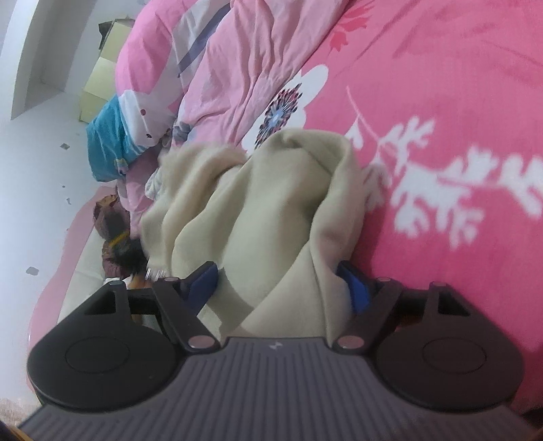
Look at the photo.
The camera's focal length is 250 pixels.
[request] I'd like to know which is nearer the camera: point (366,36) or point (200,114). Use a full sentence.
[reply] Between point (366,36) and point (200,114), the one that comes first in depth is point (366,36).
[request] Can you tell how far point (453,336) is from the camera in inches? Use a full sentence.
[reply] From where the picture was taken, point (453,336) is about 2.0 inches away.
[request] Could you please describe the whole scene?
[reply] A crumpled cream or beige cloth is bunched up at the black gripper in the foreground, on top of a pink sheet with a pale floral pattern. More bedding and fabric, including a teal piece, can be seen in the background on the left. The view is tilted and the corners of the picture are dark.
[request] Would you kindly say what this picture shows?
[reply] It shows a black gripper at a crumpled cream-coloured cloth on a pink floral sheet, with more fabrics behind.
[request] Depth estimate for the bright pink floral sheet at (441,102), please. I need it in inches. Use a full sentence.
[reply] The bright pink floral sheet at (441,102) lies at roughly 4.9 inches from the camera.
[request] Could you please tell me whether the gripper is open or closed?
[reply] The gripper looks open, with its two dark fingertips apart.
[request] please estimate depth for point (247,18)
I need it in inches. Tell me briefly.
[reply] The camera sees point (247,18) at a depth of 15.6 inches.
